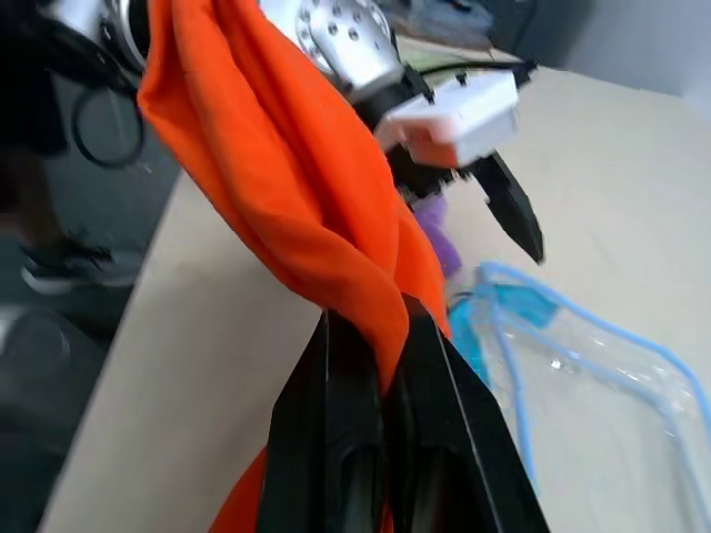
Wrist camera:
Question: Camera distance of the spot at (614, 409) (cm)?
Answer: 26.6 centimetres.

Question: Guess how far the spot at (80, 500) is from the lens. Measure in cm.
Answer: 18.8 centimetres.

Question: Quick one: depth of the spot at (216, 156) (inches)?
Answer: 3.4 inches.

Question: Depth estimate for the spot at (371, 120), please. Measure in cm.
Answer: 23.7 centimetres.

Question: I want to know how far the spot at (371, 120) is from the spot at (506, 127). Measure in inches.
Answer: 2.8 inches.

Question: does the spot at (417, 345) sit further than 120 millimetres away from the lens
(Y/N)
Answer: N.

